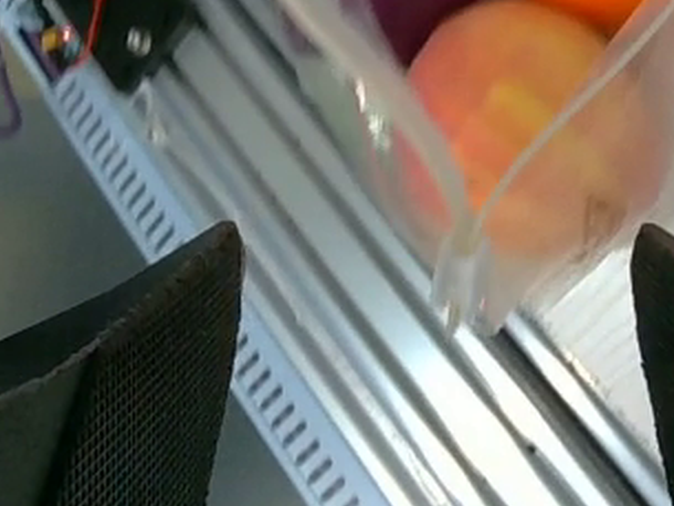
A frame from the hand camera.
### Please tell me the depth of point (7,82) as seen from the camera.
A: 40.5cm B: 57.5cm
B

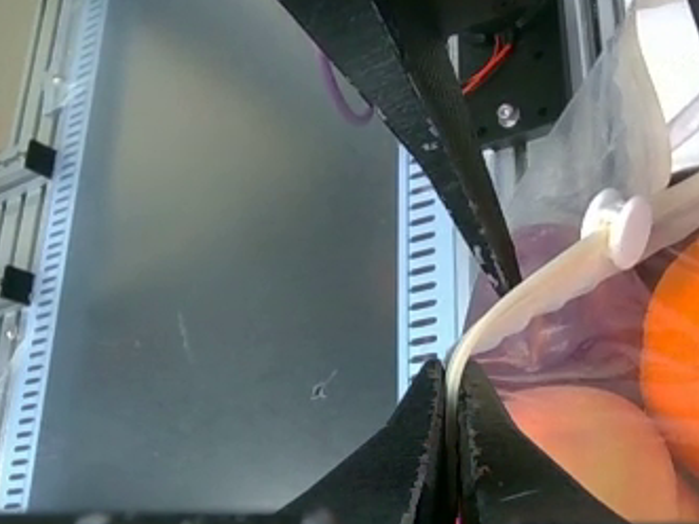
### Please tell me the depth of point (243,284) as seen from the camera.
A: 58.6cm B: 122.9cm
A

